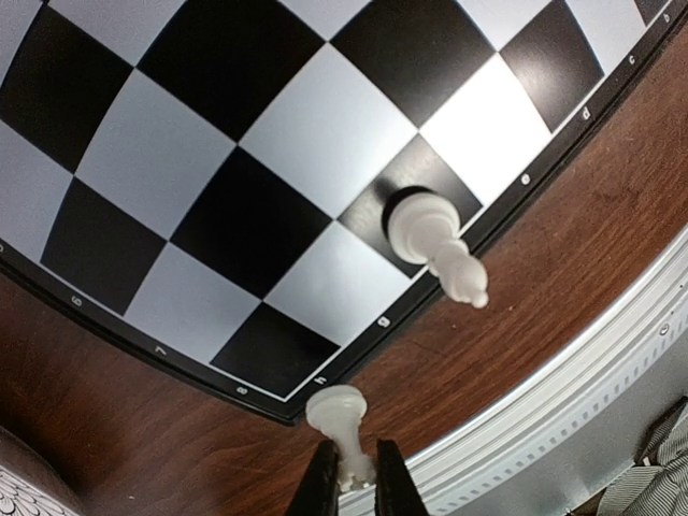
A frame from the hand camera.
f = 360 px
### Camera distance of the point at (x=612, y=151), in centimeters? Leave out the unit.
12.0

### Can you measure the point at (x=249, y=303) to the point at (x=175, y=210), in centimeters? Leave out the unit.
3.4

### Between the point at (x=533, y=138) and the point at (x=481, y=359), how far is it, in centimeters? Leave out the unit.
10.8

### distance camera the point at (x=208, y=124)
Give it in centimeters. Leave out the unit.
7.4

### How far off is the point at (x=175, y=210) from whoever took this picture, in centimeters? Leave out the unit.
8.3

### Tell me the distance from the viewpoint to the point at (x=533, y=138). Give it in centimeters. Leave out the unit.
9.3

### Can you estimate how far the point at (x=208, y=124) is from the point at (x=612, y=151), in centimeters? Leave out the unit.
15.0

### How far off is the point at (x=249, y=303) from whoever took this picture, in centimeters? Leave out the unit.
10.1

